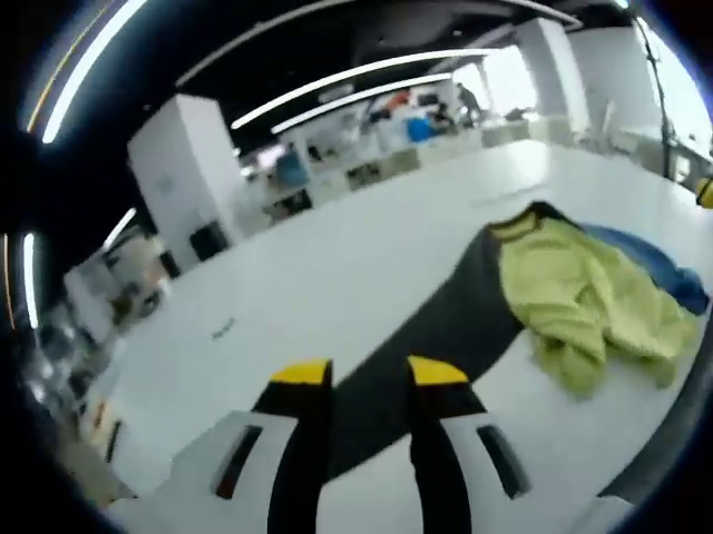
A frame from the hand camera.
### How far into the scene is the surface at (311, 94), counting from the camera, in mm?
4677 millimeters.

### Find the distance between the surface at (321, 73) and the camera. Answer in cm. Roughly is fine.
359 centimeters.

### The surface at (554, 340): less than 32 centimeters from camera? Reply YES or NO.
YES.

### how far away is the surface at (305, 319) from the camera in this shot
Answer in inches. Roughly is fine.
15 inches.

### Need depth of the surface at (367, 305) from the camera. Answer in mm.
369 millimeters.

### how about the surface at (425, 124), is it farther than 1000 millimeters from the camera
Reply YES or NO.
YES.

